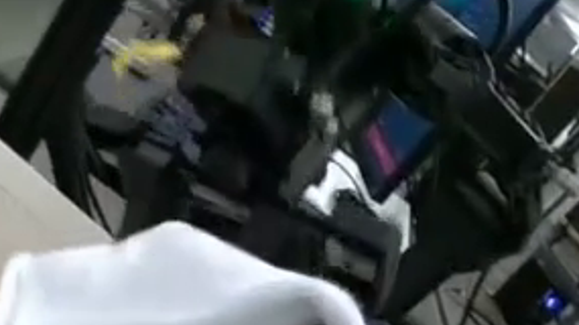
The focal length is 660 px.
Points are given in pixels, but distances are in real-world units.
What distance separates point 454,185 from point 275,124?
1.025 ft

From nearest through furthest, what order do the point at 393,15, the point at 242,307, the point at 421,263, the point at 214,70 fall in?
the point at 242,307 → the point at 214,70 → the point at 393,15 → the point at 421,263

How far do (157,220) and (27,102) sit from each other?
0.28 meters

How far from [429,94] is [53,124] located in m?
0.34

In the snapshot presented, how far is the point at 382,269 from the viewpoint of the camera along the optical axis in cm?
33.1

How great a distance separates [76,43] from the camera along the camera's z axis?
0.55m

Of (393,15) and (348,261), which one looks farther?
(393,15)

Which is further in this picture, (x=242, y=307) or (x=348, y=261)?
(x=348, y=261)

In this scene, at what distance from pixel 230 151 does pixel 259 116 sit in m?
0.03

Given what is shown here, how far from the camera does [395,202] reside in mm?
904

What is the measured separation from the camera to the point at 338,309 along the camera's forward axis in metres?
0.10

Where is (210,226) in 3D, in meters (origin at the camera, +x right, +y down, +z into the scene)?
(-0.041, 0.034, 0.340)

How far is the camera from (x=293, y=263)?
329 mm

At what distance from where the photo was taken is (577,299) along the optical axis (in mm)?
4638

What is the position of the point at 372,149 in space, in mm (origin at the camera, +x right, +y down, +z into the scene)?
(124, -17, 1008)

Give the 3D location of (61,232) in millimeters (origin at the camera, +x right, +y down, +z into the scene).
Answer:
(-179, 55, 510)

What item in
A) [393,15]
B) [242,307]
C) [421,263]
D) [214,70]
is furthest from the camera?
[421,263]

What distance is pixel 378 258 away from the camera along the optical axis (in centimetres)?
33.3

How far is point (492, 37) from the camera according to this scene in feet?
2.83

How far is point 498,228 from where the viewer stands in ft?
1.89

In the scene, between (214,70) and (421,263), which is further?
(421,263)

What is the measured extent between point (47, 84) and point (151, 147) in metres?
0.26

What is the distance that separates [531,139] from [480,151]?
0.04 m
